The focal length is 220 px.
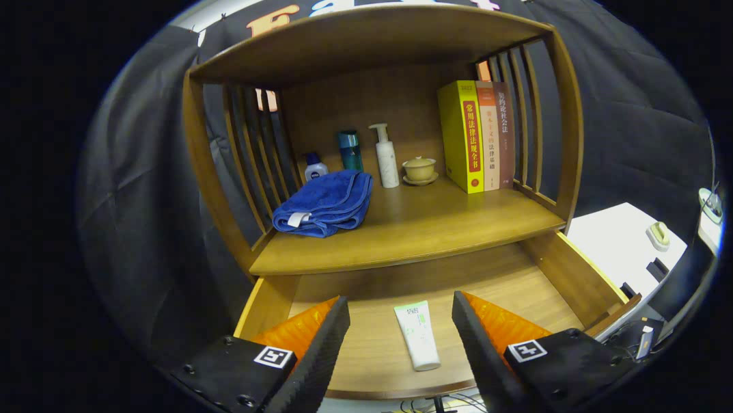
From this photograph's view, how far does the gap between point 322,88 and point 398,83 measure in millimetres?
208

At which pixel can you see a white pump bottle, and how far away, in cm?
(386, 156), 56.2 cm

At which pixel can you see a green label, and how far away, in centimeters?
(417, 334), 26.9 centimeters

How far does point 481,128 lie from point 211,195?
50.8 cm

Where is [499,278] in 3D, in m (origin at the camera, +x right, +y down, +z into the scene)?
(0.232, 0.149, 0.329)

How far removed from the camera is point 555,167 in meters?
0.824

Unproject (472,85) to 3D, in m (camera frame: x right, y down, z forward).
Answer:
(0.204, -0.287, 0.356)

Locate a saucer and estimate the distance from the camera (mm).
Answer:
(420, 183), 555 mm

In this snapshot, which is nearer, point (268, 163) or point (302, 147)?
point (268, 163)

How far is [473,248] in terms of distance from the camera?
0.928ft

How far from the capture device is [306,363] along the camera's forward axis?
6.9 centimetres

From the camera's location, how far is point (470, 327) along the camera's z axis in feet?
0.304

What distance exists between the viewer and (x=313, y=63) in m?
0.389

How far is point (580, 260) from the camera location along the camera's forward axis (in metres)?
0.205

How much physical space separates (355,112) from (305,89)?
0.565 ft

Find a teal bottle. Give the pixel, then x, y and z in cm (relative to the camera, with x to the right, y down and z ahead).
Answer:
(350, 150), at (-4.4, -16.3, 55.0)

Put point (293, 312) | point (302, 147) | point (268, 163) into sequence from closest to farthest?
point (293, 312), point (268, 163), point (302, 147)

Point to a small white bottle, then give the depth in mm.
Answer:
(314,167), 584 mm

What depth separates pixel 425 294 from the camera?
35.0cm

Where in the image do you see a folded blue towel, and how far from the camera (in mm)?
[326,204], 398 mm

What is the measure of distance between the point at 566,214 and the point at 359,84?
592 millimetres

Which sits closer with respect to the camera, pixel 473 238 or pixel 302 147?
pixel 473 238

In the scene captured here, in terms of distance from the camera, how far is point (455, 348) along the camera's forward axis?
24.0 centimetres
